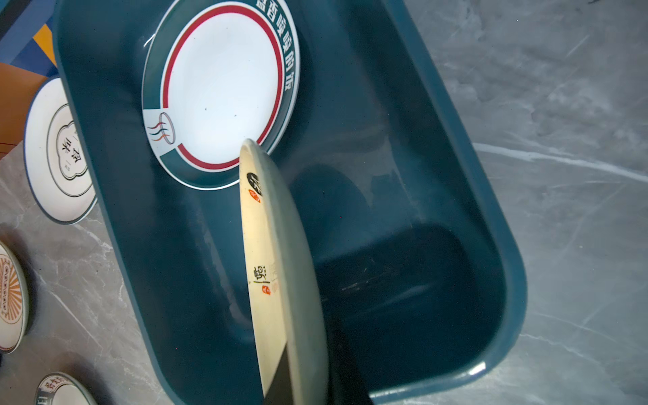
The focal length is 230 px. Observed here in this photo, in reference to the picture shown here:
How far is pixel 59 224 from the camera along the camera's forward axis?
33.8cm

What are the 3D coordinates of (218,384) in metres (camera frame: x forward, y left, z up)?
(0.191, 0.083, -0.147)

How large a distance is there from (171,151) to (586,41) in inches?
12.81

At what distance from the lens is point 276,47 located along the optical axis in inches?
7.39

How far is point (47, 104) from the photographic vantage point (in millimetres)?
312

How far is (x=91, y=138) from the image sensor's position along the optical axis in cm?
19.2

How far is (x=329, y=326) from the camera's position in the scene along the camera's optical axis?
84 millimetres

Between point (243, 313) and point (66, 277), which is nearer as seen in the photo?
point (243, 313)

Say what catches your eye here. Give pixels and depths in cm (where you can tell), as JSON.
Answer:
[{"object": "cream-yellow plate", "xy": [267, 245]}, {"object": "dark teal plastic bin", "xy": [491, 210], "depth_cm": 9.9}]

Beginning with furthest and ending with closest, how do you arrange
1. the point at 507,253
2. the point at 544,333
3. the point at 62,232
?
the point at 62,232 > the point at 544,333 > the point at 507,253

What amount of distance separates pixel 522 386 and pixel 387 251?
125 mm

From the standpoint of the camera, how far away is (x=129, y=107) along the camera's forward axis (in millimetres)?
224

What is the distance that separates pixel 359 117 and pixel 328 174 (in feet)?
0.161

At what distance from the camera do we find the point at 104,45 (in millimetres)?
207

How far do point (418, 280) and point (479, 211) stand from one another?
85 mm

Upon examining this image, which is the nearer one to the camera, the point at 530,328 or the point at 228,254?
the point at 530,328

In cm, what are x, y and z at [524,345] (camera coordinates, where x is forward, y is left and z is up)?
(15.8, -14.5, -9.6)

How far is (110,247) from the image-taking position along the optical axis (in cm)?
30.2
